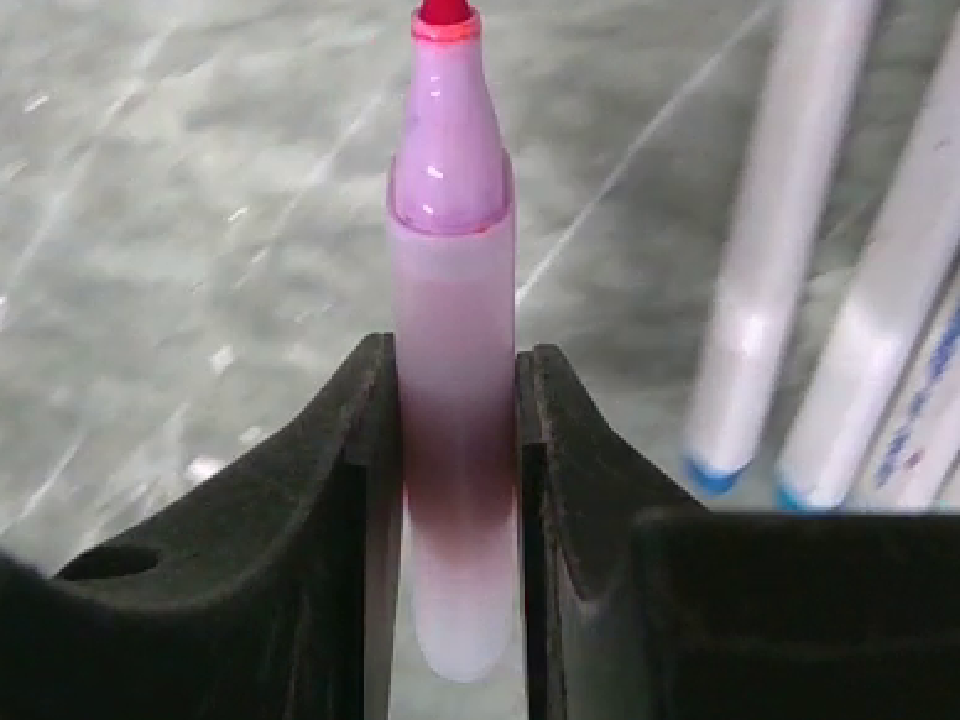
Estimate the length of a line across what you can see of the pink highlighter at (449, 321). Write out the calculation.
True size ≈ 1.3 cm
Endpoints: (397, 322), (514, 321)
Apparent size = √((514 − 397)² + (322 − 321)²) = 117 px
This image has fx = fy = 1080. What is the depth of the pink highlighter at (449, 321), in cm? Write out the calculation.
Depth = focal length × true size ÷ apparent size = 1080 × 1.3 ÷ 117 = 12.0 cm
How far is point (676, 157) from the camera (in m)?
0.17
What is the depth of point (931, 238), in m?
0.16
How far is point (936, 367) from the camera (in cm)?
17.1
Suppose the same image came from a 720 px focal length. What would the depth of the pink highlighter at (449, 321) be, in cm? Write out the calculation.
Depth = focal length × true size ÷ apparent size = 720 × 1.3 ÷ 117 = 8.0 cm
